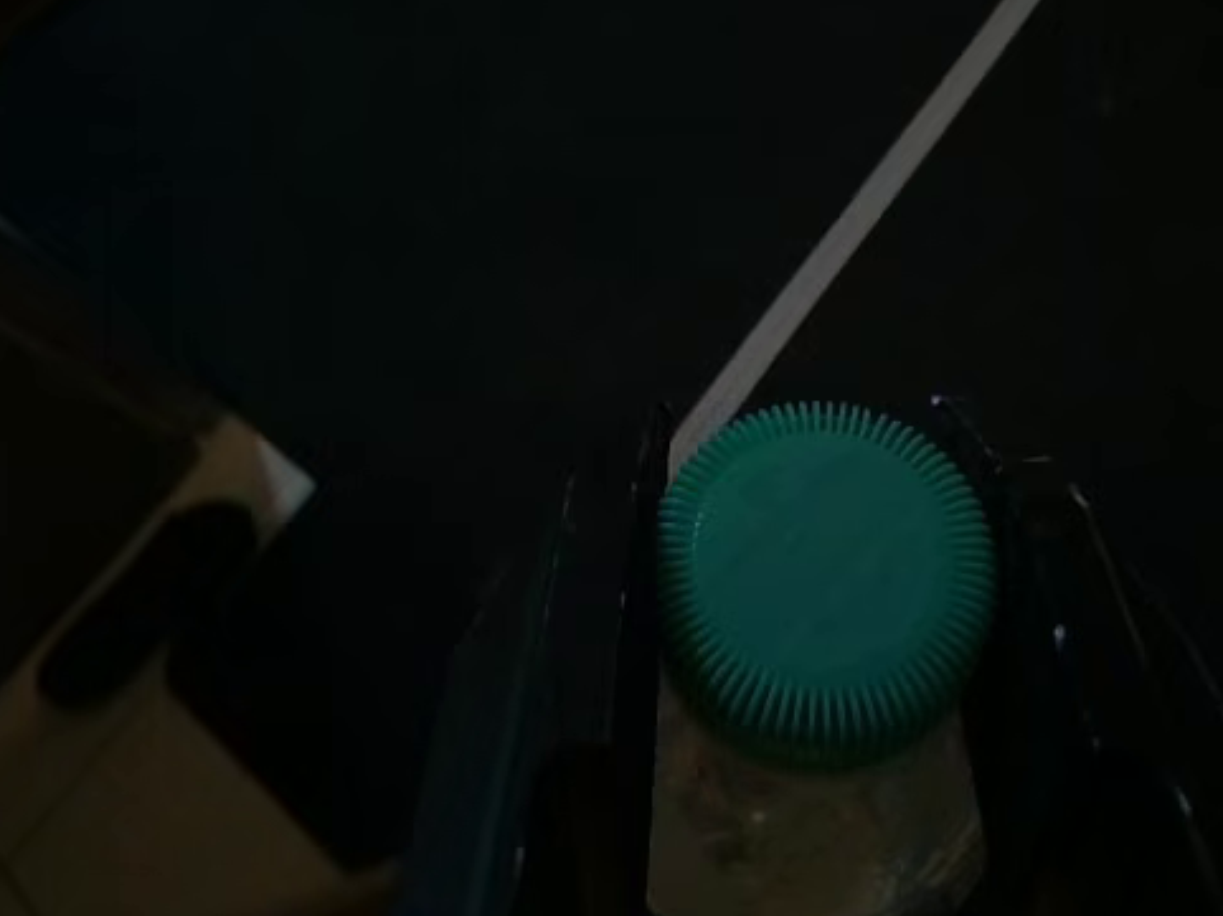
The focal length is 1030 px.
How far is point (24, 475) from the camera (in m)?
0.903
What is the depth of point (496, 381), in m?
1.035
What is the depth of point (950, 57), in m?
1.129
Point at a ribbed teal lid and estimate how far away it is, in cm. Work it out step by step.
Pixel: (825, 546)
Endpoints: (660, 584), (993, 584)
Apparent span = 993 − 660 = 333 px
Real span ≈ 2.7 cm
Depth = focal length × real span / apparent span = 1030 × 2.7 / 333 = 8.4 cm
